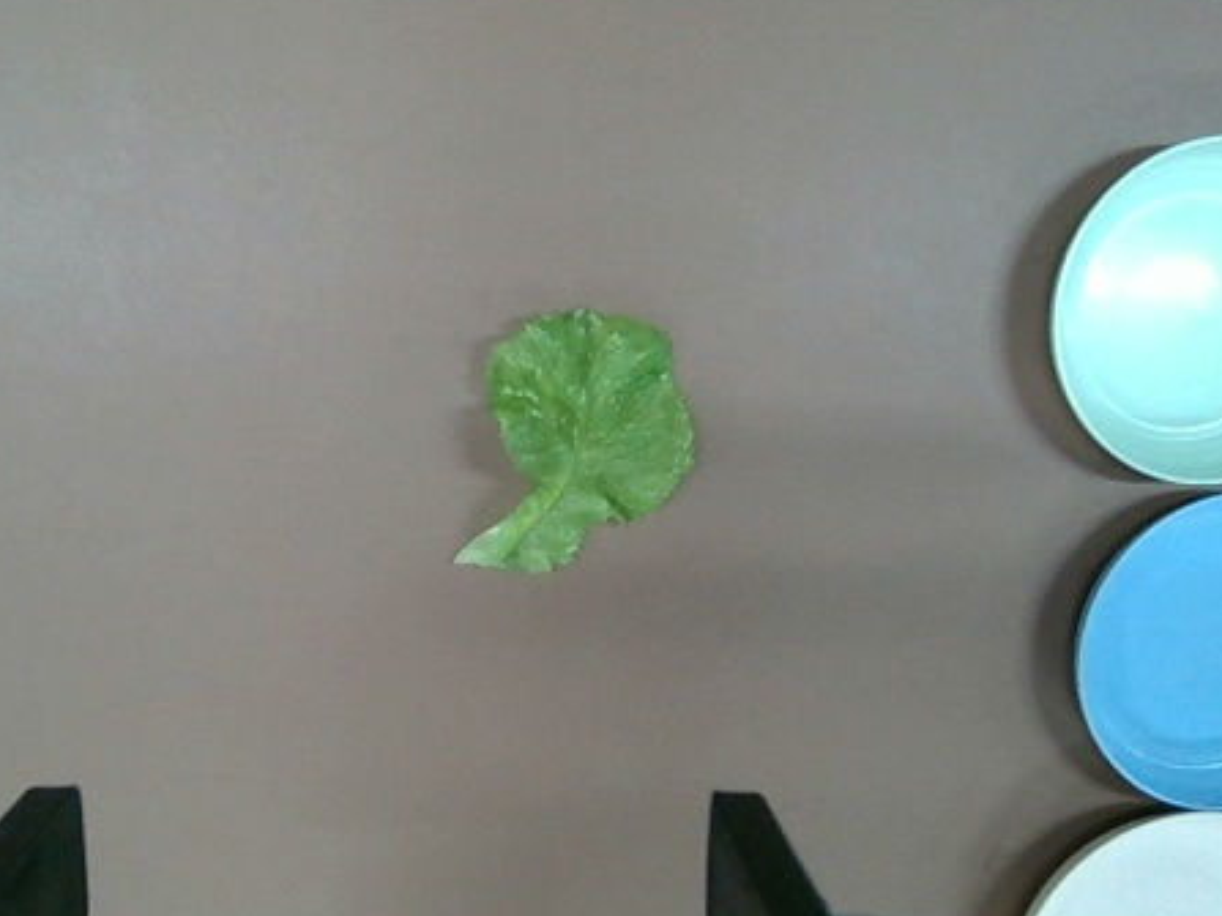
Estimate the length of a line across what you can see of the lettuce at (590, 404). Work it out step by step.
True size ≈ 14.3 cm
Edge pixels: (567, 562), (604, 316)
Apparent size = √((604 − 567)² + (562 − 316)²) = 249 px
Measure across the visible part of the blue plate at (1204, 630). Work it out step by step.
True size ≈ 19.4 cm
Edge pixels: (1202, 499), (1202, 807)
Apparent size = 807 − 499 = 308 px
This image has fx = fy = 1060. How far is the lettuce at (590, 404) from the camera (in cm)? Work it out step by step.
Depth = focal length × true size ÷ apparent size = 1060 × 14.3 ÷ 249 = 60.9 cm
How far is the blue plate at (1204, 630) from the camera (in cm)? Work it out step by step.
Depth = focal length × true size ÷ apparent size = 1060 × 19.4 ÷ 308 = 66.8 cm
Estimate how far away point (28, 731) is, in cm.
61.8
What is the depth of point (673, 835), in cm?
64.9
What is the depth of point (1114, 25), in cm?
60.1
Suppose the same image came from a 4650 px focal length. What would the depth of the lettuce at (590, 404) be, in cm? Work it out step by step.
Depth = focal length × true size ÷ apparent size = 4650 × 14.3 ÷ 249 = 267.0 cm
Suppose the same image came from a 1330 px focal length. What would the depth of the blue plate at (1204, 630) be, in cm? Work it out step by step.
Depth = focal length × true size ÷ apparent size = 1330 × 19.4 ÷ 308 = 83.8 cm
